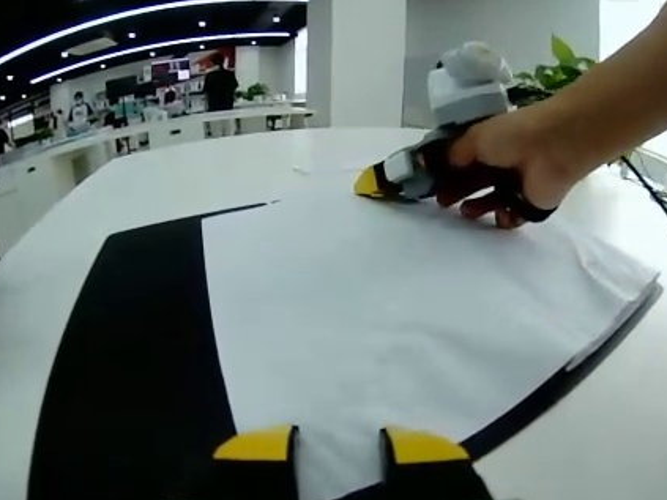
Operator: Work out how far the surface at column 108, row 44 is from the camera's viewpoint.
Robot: 410.4 centimetres
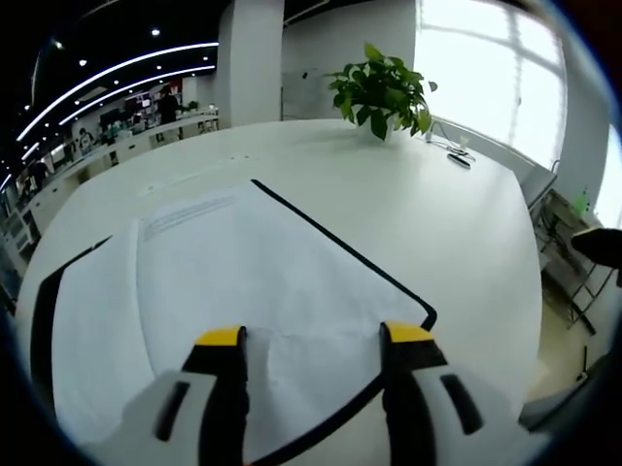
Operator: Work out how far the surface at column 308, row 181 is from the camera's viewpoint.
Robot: 32.7 centimetres
